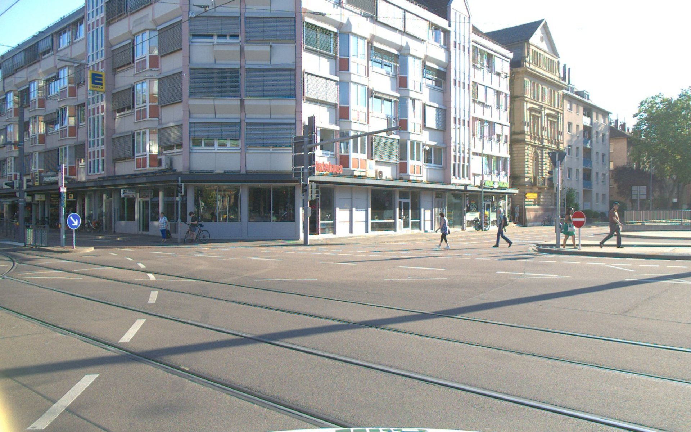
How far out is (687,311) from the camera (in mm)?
8965

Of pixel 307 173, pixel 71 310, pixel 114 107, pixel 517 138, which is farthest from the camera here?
pixel 517 138

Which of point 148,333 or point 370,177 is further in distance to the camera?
point 370,177

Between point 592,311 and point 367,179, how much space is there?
96.1 ft

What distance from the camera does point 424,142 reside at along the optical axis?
45.6m

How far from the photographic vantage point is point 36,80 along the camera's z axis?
51.2 metres

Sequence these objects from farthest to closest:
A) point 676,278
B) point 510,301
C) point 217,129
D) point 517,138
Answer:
point 517,138 > point 217,129 > point 676,278 > point 510,301

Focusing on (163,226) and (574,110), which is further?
(574,110)

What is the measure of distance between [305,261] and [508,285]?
8.07 m

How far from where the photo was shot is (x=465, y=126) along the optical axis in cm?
4954

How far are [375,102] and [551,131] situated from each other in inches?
1233

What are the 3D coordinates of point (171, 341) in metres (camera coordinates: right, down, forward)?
(-2.24, 1.53, 7.25)

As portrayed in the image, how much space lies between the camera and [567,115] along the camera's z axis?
74.9m

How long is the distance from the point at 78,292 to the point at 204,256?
384 inches

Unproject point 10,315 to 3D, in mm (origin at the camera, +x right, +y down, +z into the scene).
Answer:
(-5435, 1571, 9287)

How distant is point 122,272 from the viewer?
624 inches

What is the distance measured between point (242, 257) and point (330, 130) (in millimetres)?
17418

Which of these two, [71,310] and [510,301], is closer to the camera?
[71,310]

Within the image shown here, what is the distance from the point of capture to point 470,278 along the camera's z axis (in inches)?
533

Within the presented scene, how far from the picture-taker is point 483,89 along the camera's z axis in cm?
5293

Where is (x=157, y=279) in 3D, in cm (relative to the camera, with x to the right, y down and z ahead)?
(-462, 154, 1389)

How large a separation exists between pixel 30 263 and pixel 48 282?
5.94 metres

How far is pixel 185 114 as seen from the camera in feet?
111
